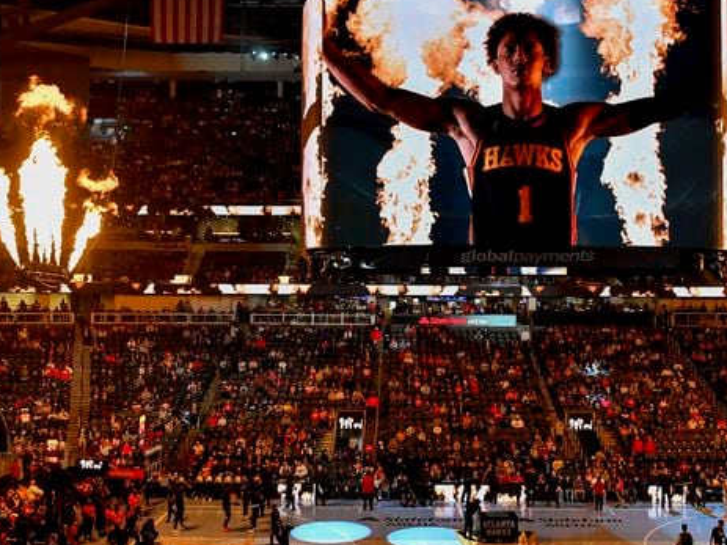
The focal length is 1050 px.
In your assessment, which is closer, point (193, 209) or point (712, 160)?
point (712, 160)

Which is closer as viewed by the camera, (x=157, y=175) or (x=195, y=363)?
(x=195, y=363)

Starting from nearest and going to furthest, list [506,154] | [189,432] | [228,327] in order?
[506,154], [189,432], [228,327]

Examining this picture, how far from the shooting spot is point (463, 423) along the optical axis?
107 ft

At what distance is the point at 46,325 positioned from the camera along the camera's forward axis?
40728 millimetres

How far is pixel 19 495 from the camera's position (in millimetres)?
24988

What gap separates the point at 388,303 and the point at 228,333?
248 inches

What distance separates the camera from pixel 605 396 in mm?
34690

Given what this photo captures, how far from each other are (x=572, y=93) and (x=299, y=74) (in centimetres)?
2667

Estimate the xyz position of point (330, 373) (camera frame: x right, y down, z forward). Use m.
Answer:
(-1.13, 3.48, 36.62)

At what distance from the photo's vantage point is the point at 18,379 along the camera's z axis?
3668cm

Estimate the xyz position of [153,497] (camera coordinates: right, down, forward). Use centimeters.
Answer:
(-605, 647, 3070)

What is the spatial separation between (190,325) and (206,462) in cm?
1121

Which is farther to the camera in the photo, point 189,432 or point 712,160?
point 189,432

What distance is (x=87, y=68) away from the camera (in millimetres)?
48110

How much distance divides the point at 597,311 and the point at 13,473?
2224 cm

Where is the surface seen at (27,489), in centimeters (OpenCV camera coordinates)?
(-811, 524, 2597)

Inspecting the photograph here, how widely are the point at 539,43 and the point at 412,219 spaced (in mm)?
4993

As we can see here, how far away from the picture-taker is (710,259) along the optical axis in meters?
24.9

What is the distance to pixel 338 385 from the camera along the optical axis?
36.0 meters

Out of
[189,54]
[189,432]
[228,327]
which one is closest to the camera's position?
[189,432]

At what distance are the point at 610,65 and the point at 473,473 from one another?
12675mm

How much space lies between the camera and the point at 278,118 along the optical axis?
162 ft
